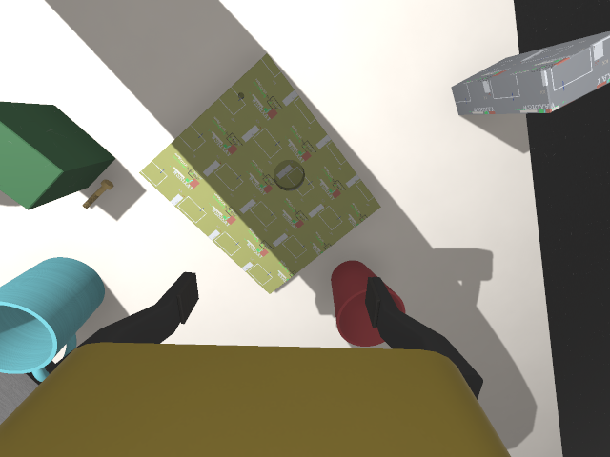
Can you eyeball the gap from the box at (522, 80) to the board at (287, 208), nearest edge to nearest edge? Approximately 136mm
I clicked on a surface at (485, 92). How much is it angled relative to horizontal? Approximately 90°
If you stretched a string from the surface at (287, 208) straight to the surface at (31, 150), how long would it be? Approximately 225mm
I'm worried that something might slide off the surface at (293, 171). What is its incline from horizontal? Approximately 0°
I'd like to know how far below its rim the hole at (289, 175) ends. Approximately 18mm
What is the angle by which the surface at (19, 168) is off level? Approximately 0°
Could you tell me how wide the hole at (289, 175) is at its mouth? Approximately 35mm
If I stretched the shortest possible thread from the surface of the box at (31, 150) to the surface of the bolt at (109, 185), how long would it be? Approximately 7mm
